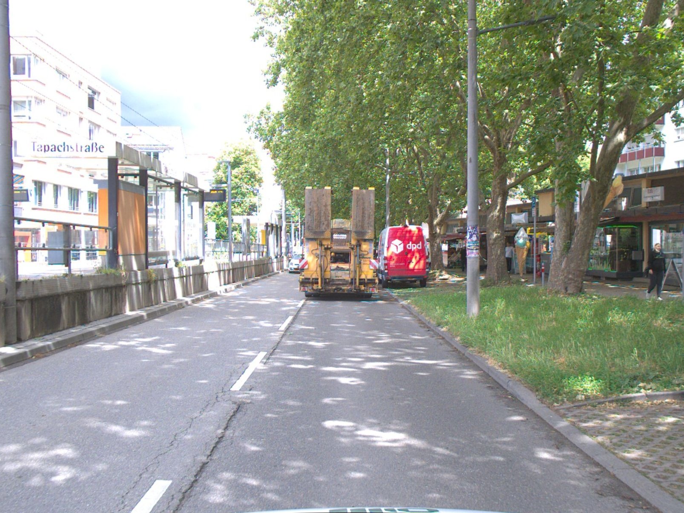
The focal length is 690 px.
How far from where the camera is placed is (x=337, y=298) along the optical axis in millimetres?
23644

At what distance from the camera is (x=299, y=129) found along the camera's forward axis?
40276mm

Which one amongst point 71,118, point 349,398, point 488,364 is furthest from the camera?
point 71,118

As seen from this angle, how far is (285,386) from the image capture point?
8169 mm

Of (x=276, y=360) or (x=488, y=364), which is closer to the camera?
(x=488, y=364)

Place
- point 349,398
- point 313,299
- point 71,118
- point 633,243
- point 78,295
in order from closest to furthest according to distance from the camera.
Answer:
point 349,398 < point 78,295 < point 313,299 < point 633,243 < point 71,118

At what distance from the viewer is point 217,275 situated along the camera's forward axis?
2595cm

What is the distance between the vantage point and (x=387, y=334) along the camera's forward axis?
43.7ft

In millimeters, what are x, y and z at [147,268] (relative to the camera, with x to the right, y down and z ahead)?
(-4728, 269, 16844)

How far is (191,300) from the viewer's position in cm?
1967

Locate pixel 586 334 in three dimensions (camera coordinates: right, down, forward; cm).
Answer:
(359, 109, 1010)

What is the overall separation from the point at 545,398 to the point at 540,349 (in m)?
1.65

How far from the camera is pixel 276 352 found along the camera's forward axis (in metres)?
10.7

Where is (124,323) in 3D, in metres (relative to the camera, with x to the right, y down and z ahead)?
(-4.28, 1.27, 13.63)

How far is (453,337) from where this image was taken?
12.1 meters

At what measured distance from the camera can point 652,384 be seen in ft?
23.6

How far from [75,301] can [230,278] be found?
17.0 meters

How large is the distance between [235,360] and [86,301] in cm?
407

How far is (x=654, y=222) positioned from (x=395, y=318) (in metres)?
13.5

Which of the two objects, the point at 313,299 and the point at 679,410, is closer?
the point at 679,410

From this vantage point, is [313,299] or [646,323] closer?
[646,323]

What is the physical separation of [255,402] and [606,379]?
3.75m

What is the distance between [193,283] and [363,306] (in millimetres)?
5615
